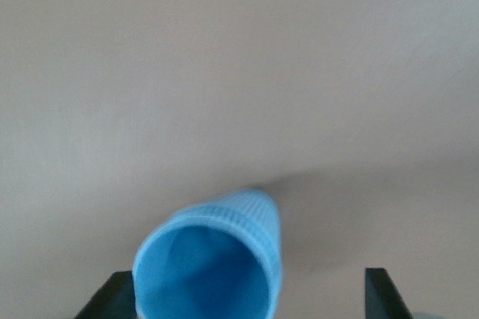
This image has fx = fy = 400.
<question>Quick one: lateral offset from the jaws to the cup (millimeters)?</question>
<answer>Left by 34 millimeters.</answer>
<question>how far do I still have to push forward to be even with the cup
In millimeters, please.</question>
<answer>~74 millimeters.</answer>
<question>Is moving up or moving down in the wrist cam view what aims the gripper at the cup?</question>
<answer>Down.</answer>
